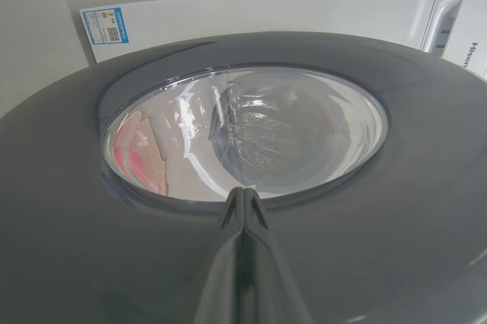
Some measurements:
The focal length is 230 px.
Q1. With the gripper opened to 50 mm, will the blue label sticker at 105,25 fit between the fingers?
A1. no

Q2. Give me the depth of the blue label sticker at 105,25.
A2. 470 mm

